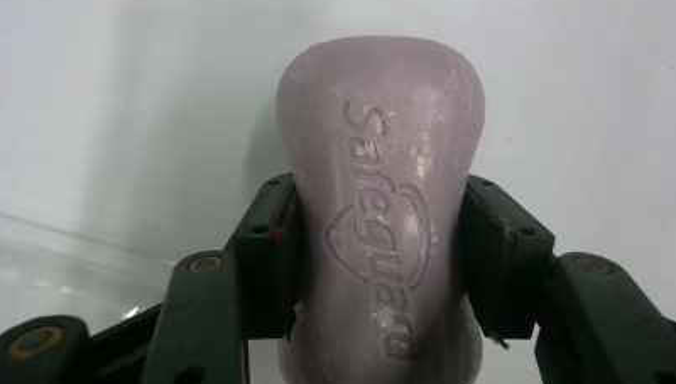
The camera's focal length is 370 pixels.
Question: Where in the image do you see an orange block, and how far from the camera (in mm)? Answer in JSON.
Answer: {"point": null, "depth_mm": null}

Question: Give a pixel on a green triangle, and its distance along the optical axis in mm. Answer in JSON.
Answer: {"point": null, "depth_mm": null}

Question: Point to the lilac soap bar, then give the depth in mm. Answer in JSON.
Answer: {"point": [381, 200], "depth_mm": 69}

